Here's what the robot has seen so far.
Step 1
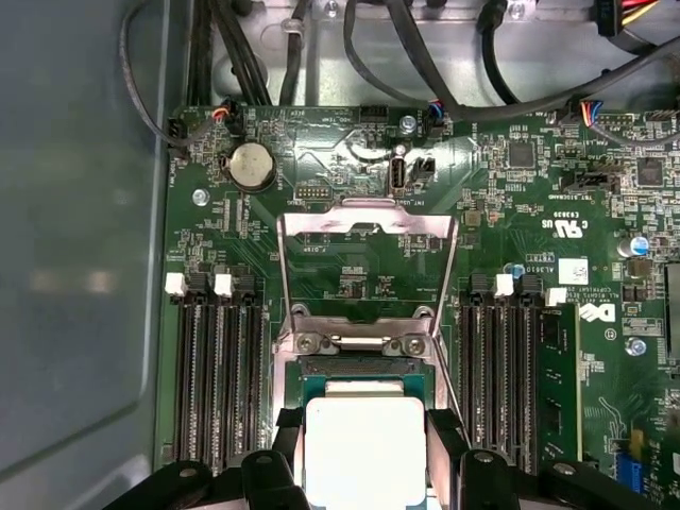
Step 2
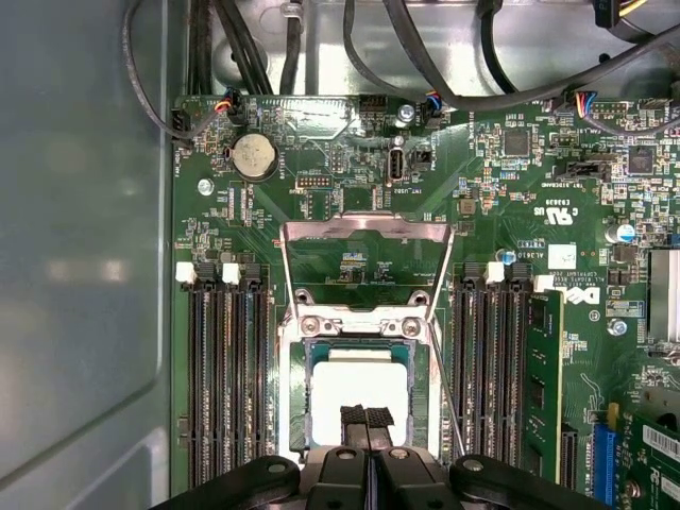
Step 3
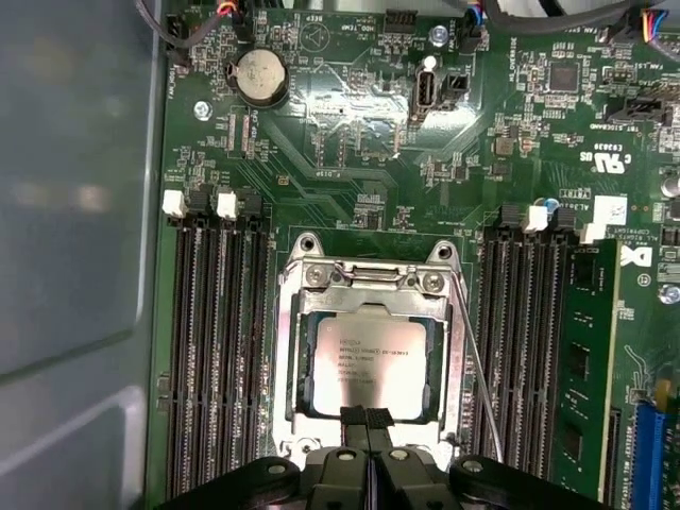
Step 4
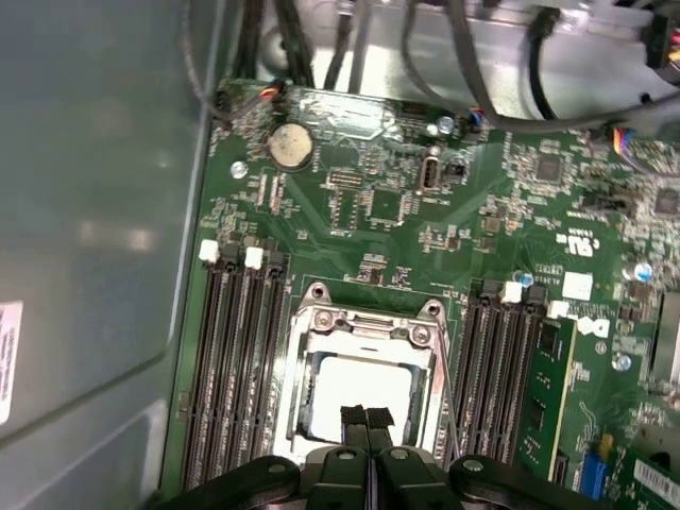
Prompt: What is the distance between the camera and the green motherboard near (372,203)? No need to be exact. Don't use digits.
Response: two hundred one millimetres

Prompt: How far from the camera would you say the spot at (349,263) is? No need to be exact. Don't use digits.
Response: two hundred one millimetres

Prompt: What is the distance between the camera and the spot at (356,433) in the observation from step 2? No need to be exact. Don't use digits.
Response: one hundred thirty-seven millimetres

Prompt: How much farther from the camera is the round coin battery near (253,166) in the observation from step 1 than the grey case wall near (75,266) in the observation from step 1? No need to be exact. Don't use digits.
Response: fifty-four millimetres

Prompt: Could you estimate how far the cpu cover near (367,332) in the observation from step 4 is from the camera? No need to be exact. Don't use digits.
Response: one hundred ninety-five millimetres

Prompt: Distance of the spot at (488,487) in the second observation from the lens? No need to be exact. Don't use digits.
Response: one hundred millimetres

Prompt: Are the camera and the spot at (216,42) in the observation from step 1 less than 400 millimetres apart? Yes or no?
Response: yes

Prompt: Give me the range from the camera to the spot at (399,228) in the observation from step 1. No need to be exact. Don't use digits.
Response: one hundred forty-four millimetres

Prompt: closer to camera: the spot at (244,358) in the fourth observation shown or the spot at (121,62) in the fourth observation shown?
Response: the spot at (121,62) in the fourth observation shown

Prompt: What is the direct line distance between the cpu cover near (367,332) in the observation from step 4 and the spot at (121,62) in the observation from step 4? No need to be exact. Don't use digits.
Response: one hundred forty-one millimetres

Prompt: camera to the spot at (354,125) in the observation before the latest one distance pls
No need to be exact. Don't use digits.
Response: one hundred seventy-one millimetres

